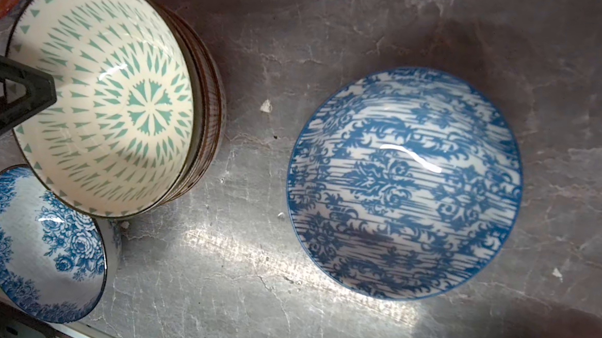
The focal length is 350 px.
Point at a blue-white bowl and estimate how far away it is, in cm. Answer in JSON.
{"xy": [405, 160], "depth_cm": 22.6}
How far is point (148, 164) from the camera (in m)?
0.230
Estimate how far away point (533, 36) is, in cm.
20.2
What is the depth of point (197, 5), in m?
0.248
